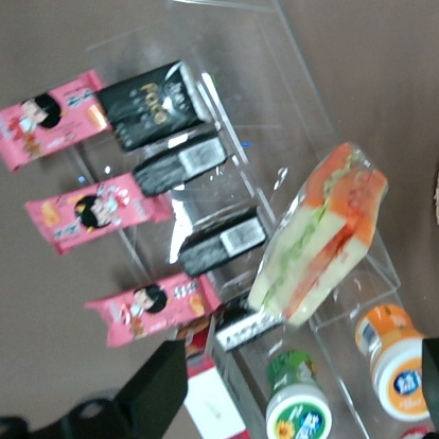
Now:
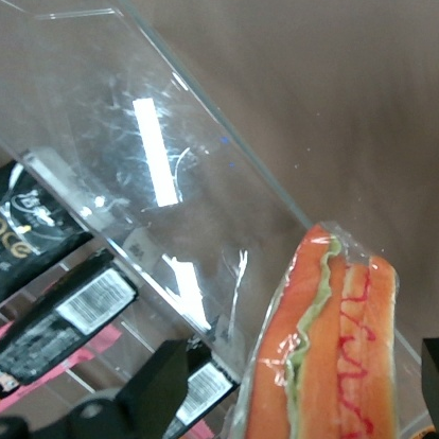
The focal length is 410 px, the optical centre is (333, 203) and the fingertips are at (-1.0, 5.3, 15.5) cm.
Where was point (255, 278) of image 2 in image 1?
[291, 179]
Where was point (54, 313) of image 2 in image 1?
[177, 155]
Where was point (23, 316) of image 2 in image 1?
[156, 154]
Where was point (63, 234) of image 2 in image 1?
[185, 116]
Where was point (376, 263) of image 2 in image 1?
[377, 173]
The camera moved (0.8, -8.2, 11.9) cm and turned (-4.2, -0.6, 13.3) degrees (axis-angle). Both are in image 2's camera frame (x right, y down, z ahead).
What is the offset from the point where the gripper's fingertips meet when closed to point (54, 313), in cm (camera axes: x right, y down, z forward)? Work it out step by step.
In image 1: (177, 155)
Lens distortion: small
With the camera's turn undone = (177, 155) rotated by (4.2, 0.6, -13.3) degrees = (170, 162)
Parallax in y = 162 - 313 = -151 px
Pixels from centre = 162 - 203 = -41 px
Depth = (focal length · move down - pixels from centre · move ahead) / parallax = (410 · (-8.2) - (-41) · 11.9) / (-151) = (-3362 - (-487.9)) / (-151) = -2874.1 / (-151) = 19.0 cm
Right of the camera ≈ -13.1 cm
Down from the camera ≈ 5.2 cm
From the fingertips = (right, down, depth) - fingertips = (-13.1, 5.2, 19.0) - (-1.0, 5.3, 15.5) = (-12.1, -0.1, 3.5) cm
Would the fingertips close on that exact spot? no
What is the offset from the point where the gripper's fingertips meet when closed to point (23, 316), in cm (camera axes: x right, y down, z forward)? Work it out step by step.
In image 1: (156, 154)
Lens distortion: small
With the camera's turn undone = (156, 154) rotated by (4.2, 0.6, -13.3) degrees = (150, 166)
Parallax in y = 166 - 316 = -150 px
Pixels from centre = 166 - 203 = -37 px
Depth = (focal length · move down - pixels from centre · move ahead) / parallax = (410 · (-8.2) - (-37) · 11.9) / (-150) = (-3362 - (-440.3)) / (-150) = -2921.7 / (-150) = 19.5 cm
Right of the camera ≈ -14.9 cm
Down from the camera ≈ 5.5 cm
From the fingertips = (right, down, depth) - fingertips = (-14.9, 5.5, 19.5) - (-1.0, 5.3, 15.5) = (-13.9, 0.2, 4.0) cm
Would the fingertips close on that exact spot? no
